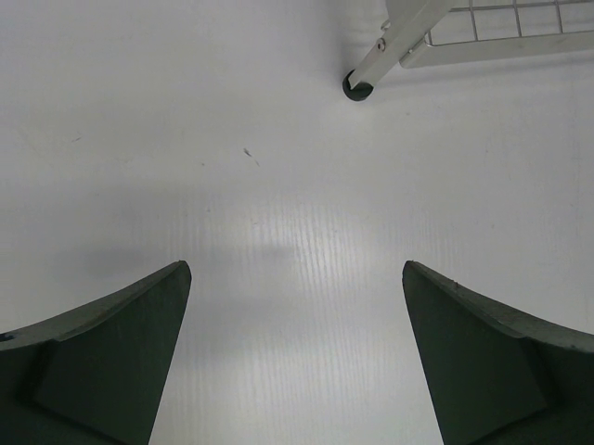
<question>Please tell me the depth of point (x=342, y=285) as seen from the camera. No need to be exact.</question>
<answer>0.28 m</answer>
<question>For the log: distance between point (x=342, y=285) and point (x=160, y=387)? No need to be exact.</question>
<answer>0.18 m</answer>
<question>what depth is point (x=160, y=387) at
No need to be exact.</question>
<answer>0.12 m</answer>
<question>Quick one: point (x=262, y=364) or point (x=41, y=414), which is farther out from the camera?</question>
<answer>Point (x=262, y=364)</answer>
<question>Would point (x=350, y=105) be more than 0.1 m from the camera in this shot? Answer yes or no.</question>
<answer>Yes</answer>
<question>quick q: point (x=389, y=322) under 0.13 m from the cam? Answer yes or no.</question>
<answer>No</answer>
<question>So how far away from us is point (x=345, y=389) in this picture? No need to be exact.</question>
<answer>0.28 m</answer>
